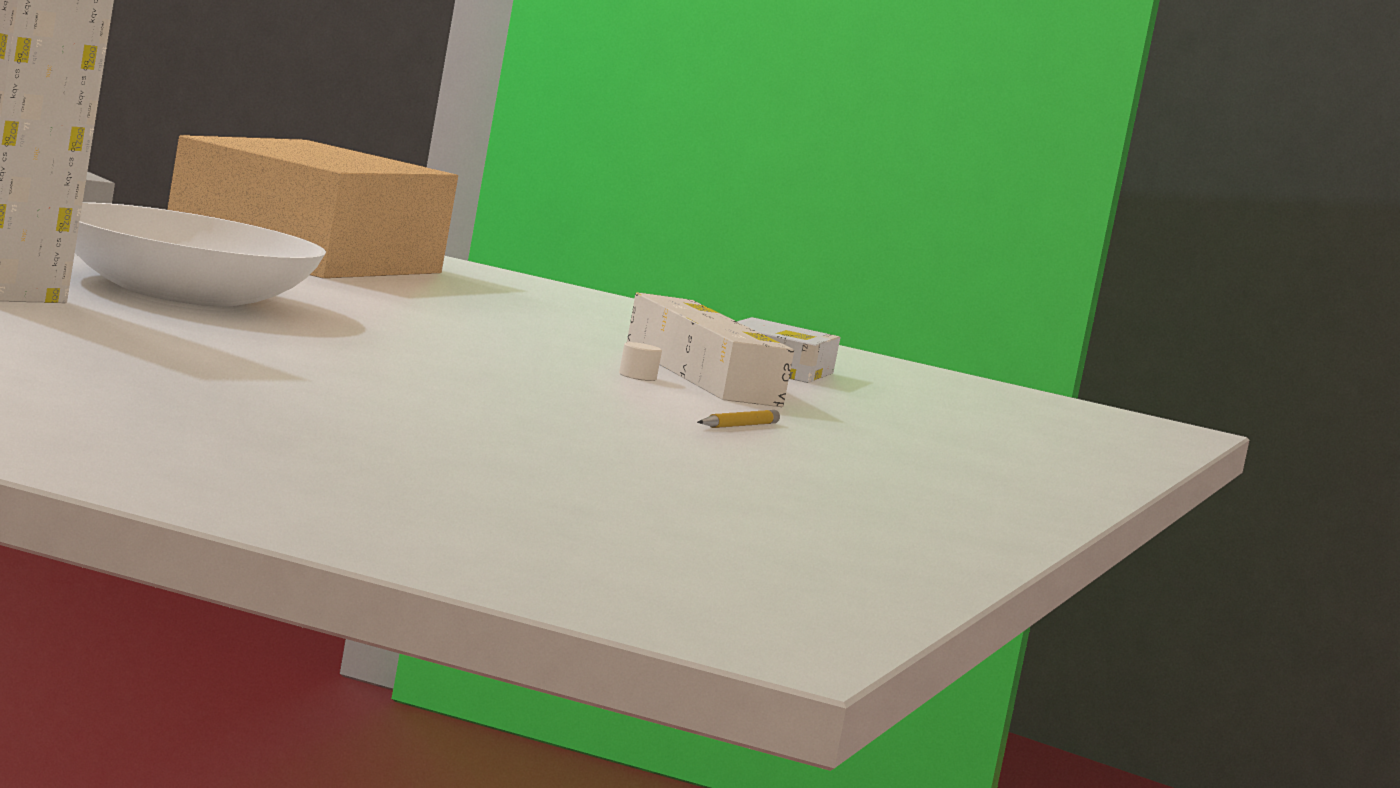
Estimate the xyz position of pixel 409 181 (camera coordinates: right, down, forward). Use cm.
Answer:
(-22.7, -16.6, 231.1)

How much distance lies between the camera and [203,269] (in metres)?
1.933

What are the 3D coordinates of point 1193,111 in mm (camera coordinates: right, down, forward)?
(712, -407, 4263)

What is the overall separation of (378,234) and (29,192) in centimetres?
47.7

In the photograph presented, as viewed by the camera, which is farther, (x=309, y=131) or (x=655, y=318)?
(x=309, y=131)

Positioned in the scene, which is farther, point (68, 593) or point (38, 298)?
point (68, 593)

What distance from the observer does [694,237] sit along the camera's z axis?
3789mm

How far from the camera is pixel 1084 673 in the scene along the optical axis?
4.378m

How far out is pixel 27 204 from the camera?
6.042ft

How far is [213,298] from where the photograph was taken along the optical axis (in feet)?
6.449

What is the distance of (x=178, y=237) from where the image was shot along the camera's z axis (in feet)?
6.859

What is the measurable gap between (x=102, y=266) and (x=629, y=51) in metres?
1.898

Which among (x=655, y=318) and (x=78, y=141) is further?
(x=655, y=318)

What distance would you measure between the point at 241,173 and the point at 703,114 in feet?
5.154

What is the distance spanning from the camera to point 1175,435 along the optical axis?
2244mm

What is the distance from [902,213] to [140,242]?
1.884 m

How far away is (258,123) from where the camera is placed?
526.4 cm
